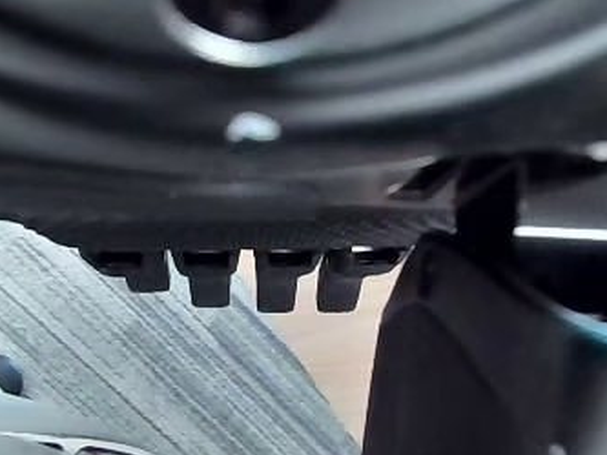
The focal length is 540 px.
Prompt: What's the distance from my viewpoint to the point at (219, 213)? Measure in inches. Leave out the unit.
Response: 2.8

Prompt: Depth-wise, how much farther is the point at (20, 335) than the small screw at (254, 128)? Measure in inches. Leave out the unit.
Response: 18.9

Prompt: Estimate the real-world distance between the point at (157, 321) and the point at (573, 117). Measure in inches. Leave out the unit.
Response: 24.2

